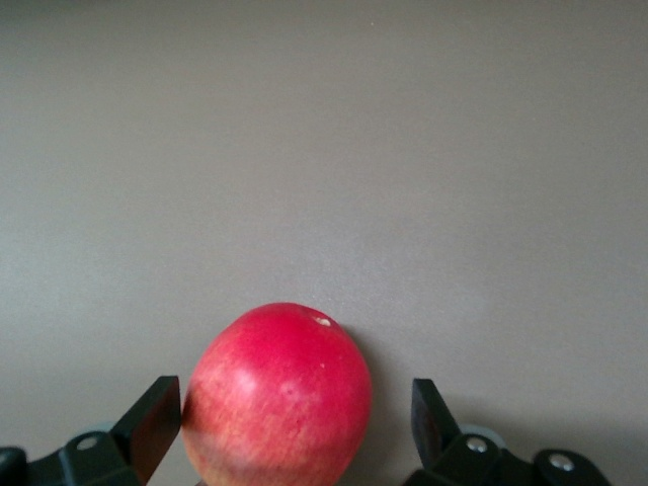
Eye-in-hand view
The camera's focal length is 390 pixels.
left/right shift for the pomegranate seen at (278, 396): Left 0.6 centimetres
